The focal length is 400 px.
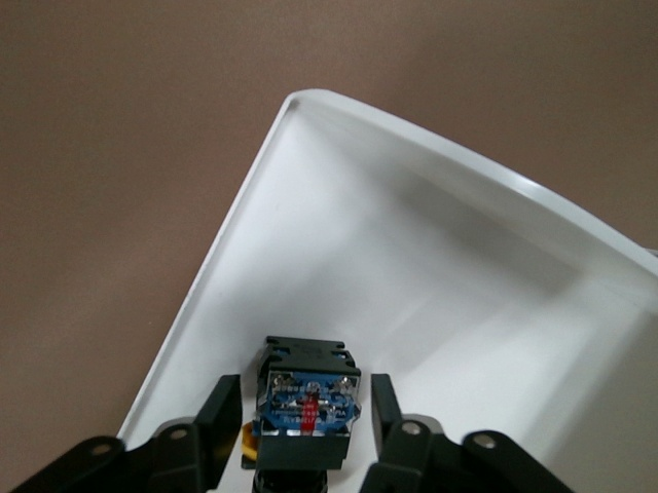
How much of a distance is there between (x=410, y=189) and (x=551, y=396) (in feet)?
0.42

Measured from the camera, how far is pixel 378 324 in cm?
16.8

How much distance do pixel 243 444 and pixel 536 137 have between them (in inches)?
12.25

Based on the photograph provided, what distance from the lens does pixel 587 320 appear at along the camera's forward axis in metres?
0.18

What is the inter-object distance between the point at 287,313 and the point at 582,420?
0.491ft

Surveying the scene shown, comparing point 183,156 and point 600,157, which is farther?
point 600,157

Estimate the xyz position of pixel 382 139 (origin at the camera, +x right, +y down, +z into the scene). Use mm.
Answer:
(16, -35, 127)

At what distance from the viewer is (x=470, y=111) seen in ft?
1.00

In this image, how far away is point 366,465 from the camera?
0.18 m

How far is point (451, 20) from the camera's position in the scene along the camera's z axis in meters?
0.29

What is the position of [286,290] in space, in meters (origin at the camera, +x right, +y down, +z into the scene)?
(-0.018, 0.017, 0.157)

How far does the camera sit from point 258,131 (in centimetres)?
28.0

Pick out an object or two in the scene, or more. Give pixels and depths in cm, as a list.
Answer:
- button [307, 403]: 13.7 cm

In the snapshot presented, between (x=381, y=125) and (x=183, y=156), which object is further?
(x=183, y=156)

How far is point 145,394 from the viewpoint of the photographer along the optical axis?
6.04 inches

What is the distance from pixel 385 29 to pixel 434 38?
3.8cm

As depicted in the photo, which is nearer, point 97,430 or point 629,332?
point 629,332

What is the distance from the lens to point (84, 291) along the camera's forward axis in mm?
282
